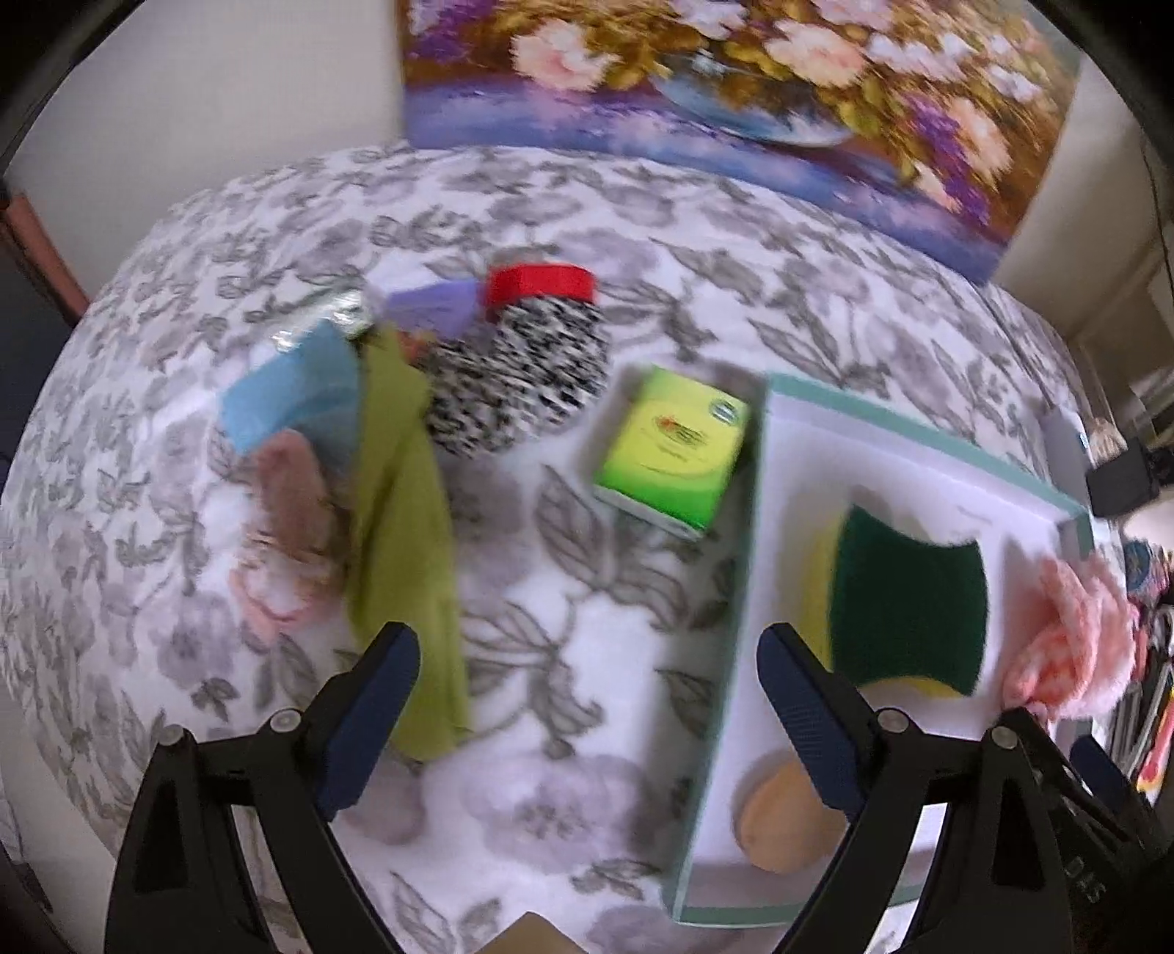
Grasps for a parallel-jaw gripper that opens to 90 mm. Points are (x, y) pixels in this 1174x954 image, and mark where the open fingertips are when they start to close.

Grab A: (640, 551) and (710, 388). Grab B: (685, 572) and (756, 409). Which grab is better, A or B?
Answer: A

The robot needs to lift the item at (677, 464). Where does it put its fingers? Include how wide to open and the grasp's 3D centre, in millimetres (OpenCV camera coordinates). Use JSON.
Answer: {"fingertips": [[619, 540], [648, 370]], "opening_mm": 86, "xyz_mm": [22, -25, 195]}

